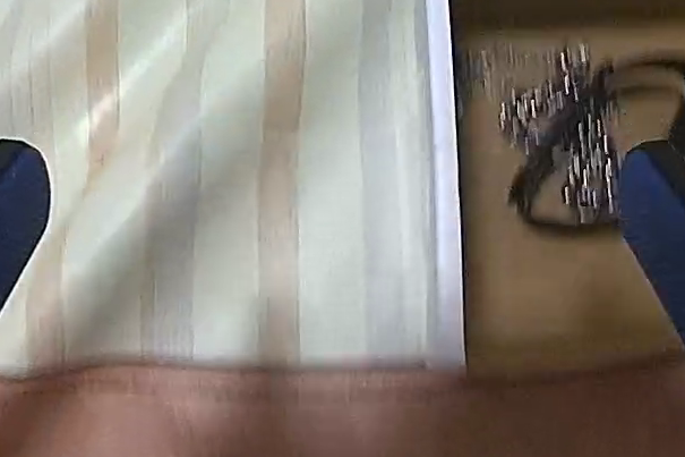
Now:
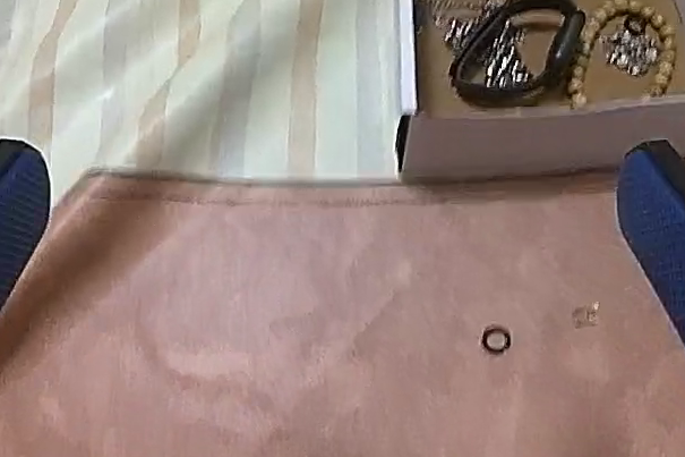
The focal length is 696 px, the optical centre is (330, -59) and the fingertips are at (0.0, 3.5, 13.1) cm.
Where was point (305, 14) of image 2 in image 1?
[275, 91]
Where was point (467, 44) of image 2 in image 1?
[538, 137]
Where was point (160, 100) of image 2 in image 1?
[56, 251]
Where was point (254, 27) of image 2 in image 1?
[194, 121]
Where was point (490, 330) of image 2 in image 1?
out of view
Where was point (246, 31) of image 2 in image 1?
[182, 128]
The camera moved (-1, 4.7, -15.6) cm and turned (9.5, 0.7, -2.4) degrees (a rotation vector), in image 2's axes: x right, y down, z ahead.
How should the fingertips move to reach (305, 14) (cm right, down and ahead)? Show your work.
Match in image 1: (275, 91)
Lens distortion: small
Corrected for the turn = (275, 91) rotated by (-9.5, -0.7, 2.4) degrees = (254, 215)
Parallax in y = 215 − 14 = 201 px
Pixels from centre = 215 − (-59) = 274 px
Depth = (focal length × move down − pixels from centre × move ahead) ÷ parallax = (696 × 4.7 − 274 × (-15.6)) ÷ 201 = (3271.2 − (-4274.4)) ÷ 201 = 7545.6 ÷ 201 = 37.5 cm
Right of the camera = (x − centre x) × depth ÷ focal length = (305 − 330) × 37.5 ÷ 696 = -1.3 cm
Down from the camera = (y − centre y) × depth ÷ focal length = (14 − (-59)) × 37.5 ÷ 696 = 3.9 cm
Offset = (right, down, depth) − fingertips = (-1.3, 3.9, 37.5) − (0.0, 3.5, 13.1) = (-1.3, 0.4, 24.4) cm
Is that point where the fingertips would close? no
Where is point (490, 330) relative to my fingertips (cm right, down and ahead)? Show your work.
Match in image 1: out of view, so can't triangulate
Depth by eye ≈ 27.0 cm
Right of the camera ≈ 7.1 cm
Down from the camera ≈ 17.4 cm
Offset = (right, down, depth) − fingertips = (7.1, 17.4, 27.0) − (0.0, 3.5, 13.1) = (7.1, 13.9, 13.9) cm
Is that point where the fingertips would close? no
